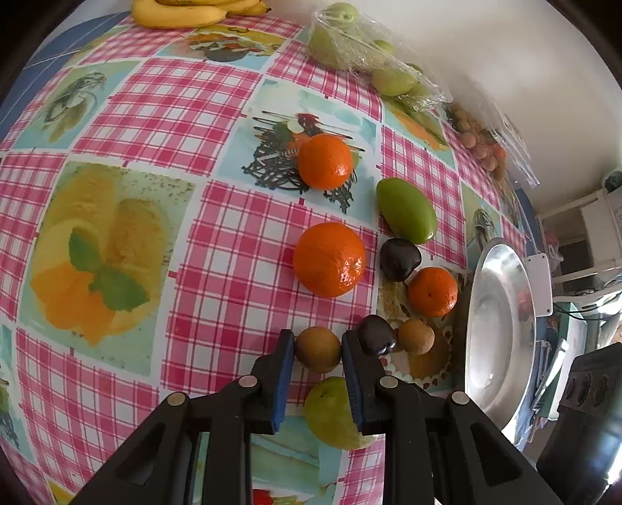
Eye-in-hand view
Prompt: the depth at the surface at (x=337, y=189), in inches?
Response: 6.6 inches.

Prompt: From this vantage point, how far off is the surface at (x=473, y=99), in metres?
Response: Somewhere near 0.274 metres.

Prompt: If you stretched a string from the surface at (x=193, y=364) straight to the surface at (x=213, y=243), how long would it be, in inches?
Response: Looks like 2.7 inches.

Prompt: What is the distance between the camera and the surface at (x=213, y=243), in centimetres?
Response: Roughly 12.6 centimetres from the viewpoint.

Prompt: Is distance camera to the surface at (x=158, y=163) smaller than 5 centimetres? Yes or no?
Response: No

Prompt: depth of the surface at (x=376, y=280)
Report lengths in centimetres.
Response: Roughly 16.6 centimetres.

